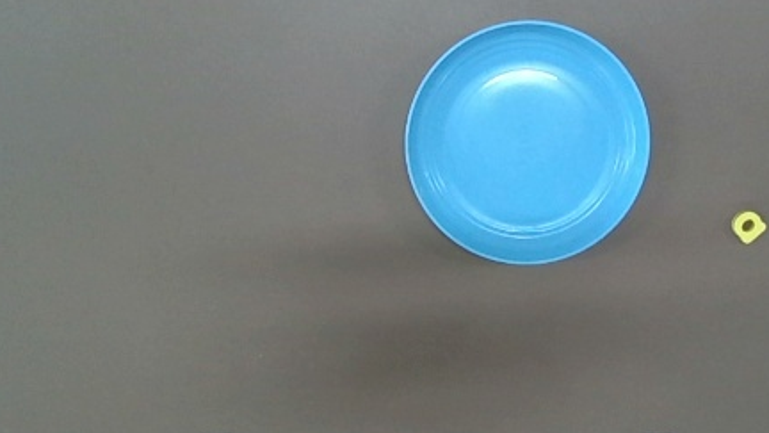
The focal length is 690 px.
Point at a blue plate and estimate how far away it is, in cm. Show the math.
Position in the image: (527, 120)
Opposite edges: (406, 142), (648, 142)
Span in pixels = 648 - 406 = 242 px
True span ≈ 19.5 cm
Depth = focal length · true span / span in pixels = 690 · 19.5 / 242 = 55.6 cm
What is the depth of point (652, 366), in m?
0.62
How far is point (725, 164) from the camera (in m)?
0.59
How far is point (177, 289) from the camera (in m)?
0.59
